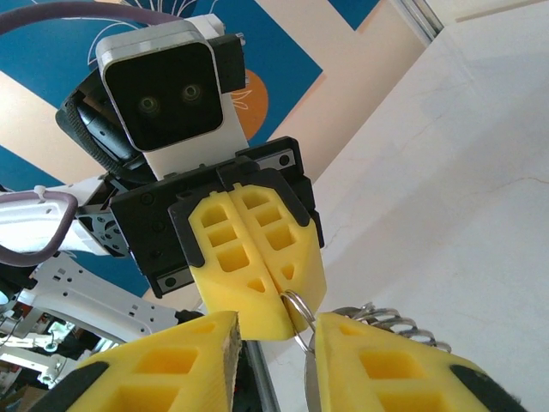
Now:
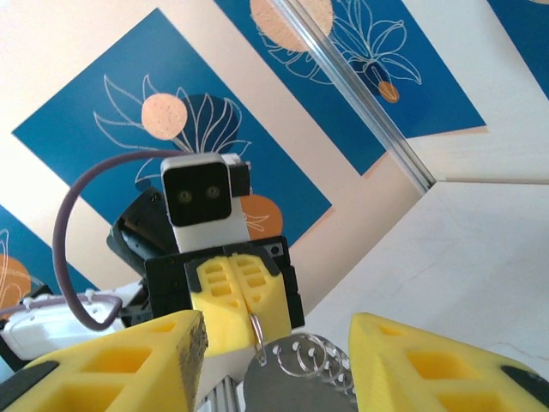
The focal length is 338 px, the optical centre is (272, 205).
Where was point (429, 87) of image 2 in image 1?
out of view
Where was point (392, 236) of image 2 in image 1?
[393, 97]
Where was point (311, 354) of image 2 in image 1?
moved
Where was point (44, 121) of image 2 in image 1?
out of view
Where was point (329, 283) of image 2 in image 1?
[327, 161]
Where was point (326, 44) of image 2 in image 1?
out of view
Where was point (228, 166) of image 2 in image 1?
moved
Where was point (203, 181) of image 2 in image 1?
moved
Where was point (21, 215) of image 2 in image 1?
out of view
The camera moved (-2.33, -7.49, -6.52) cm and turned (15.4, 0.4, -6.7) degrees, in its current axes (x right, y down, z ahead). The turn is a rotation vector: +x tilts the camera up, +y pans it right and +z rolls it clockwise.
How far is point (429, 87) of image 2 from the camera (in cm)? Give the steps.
Same point in image 1: out of view, so can't triangulate
Depth ≈ 65.8 cm
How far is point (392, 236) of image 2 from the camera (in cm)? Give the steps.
Same point in image 1: (393, 97)
Lens distortion: small
With the camera's turn undone = (393, 97) rotated by (-15.4, -0.4, 6.7) degrees = (391, 205)
Disparity in y = 205 − 236 = -31 px
Pixels from centre = 205 − 205 = 0 px
Depth = (focal length × move down − pixels from centre × move ahead) ÷ disparity = (338 × (-7.49) − 0 × (-6.52)) ÷ (-31) = (-2531.62 − 0) ÷ (-31) = -2531.62 ÷ (-31) = 81.7 cm
